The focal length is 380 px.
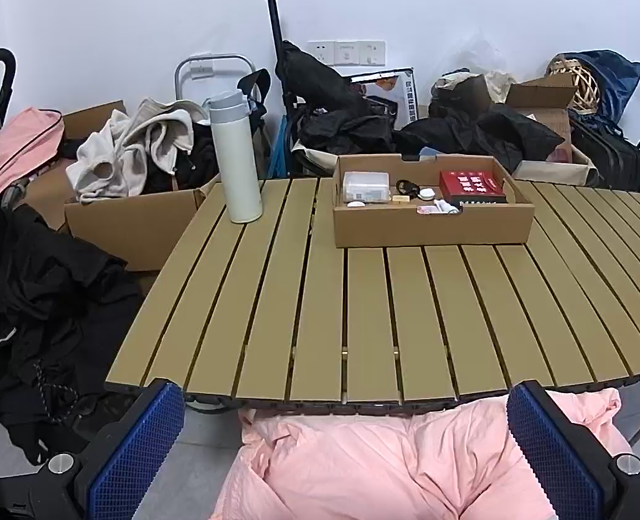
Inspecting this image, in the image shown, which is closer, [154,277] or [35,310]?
[35,310]

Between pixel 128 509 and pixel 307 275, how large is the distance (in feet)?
1.537

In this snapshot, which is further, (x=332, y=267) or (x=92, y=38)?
(x=92, y=38)

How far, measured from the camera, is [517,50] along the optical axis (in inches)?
40.23

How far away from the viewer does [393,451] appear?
321 millimetres

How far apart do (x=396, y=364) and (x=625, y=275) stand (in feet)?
1.394

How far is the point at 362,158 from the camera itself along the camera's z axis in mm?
701

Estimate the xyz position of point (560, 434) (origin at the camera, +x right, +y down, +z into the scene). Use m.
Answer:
(0.056, 0.041, 0.070)

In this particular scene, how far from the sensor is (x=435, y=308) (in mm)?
465

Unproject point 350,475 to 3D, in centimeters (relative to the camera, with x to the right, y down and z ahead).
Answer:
(2.4, 18.6, 29.4)

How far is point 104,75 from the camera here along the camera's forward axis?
1.161 meters

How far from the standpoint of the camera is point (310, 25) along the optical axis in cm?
106.7

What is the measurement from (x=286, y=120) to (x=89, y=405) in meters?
0.865

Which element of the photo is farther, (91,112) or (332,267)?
(91,112)

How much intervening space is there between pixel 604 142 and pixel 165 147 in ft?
3.556

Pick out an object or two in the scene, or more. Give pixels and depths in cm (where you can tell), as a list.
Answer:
- red box (473, 184): 65.3 cm
- pink jacket (409, 486): 27.2 cm
- slatted table (409, 311): 46.4 cm
- white thermos (235, 157): 59.4 cm
- shallow cardboard box (432, 233): 55.4 cm
- clear plastic case (365, 186)

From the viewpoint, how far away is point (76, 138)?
4.129ft

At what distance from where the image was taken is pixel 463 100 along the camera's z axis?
0.999 meters
